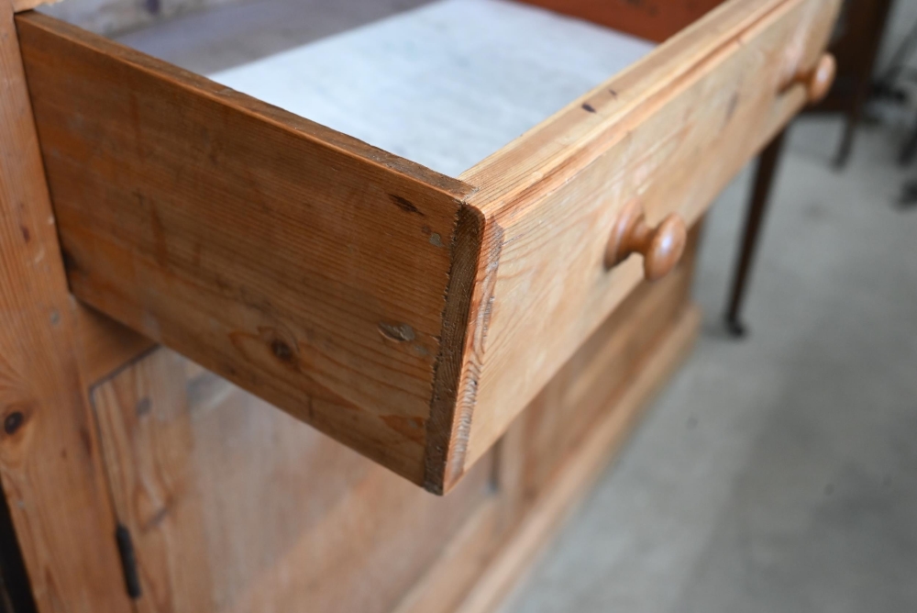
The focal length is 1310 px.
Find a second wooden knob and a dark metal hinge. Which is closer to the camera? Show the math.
Second wooden knob: pixel (646, 241), depth ≈ 87.0 cm
Dark metal hinge: pixel (127, 561), depth ≈ 102.2 cm
Compare the depths: 87.0 < 102.2
Answer: second wooden knob
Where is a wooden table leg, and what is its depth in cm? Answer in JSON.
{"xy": [753, 231], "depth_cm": 201.5}
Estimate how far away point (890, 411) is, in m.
2.037
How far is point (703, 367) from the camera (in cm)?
212.5
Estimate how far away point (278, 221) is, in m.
0.763
